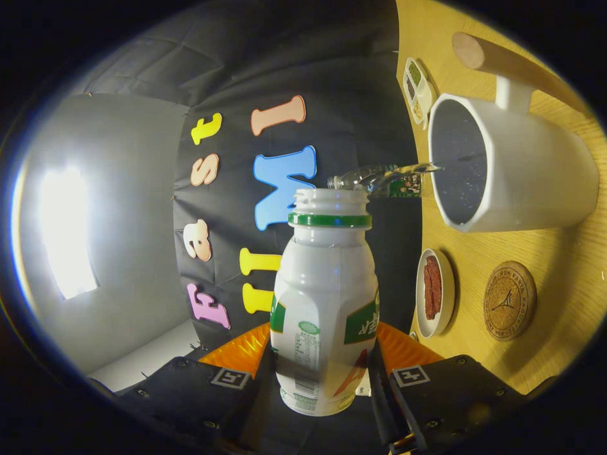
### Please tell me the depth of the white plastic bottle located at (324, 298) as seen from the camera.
around 3.1 inches

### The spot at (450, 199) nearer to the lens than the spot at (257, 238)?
yep

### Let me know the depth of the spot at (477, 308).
around 7.2 inches

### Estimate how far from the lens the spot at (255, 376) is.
around 2.6 inches

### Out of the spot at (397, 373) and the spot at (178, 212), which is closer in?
the spot at (397, 373)

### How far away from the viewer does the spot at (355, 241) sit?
around 3.4 inches

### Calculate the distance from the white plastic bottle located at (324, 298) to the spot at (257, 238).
around 31.7 inches

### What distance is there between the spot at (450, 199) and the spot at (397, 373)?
around 4.3 inches

